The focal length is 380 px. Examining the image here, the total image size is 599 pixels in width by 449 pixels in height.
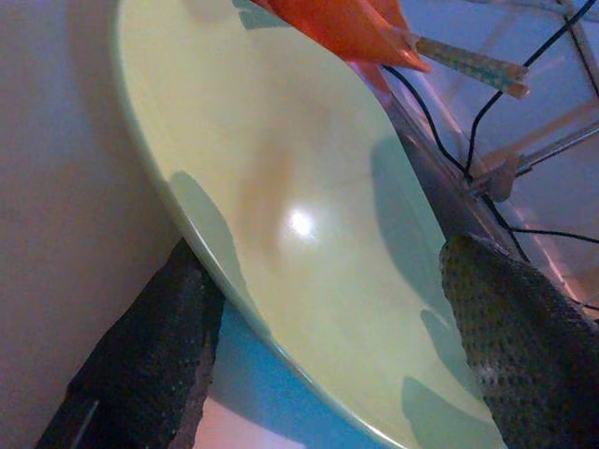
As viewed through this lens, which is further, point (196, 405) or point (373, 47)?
point (373, 47)

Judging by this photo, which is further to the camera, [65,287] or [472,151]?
[472,151]

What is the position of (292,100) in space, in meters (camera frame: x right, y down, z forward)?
(-0.003, -0.062, 0.181)

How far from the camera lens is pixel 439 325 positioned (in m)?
0.182

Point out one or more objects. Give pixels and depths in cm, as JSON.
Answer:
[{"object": "plate", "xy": [282, 187], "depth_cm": 14.4}]

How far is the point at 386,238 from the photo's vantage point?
0.667ft

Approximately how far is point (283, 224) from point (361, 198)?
0.081 metres

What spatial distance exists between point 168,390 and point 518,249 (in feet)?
2.282

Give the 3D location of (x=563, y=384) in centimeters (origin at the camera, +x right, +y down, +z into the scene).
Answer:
(4.1, 2.4, 5.7)

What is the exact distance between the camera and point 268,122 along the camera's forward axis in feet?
0.515

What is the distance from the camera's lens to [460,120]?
522 mm

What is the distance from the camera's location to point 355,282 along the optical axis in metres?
0.155

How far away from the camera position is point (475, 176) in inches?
21.98

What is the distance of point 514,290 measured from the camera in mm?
72

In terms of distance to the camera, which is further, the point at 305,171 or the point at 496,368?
the point at 305,171

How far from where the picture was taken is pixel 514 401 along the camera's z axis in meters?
0.068

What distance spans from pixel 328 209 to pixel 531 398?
11.5 cm

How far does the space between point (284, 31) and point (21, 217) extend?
0.510 ft
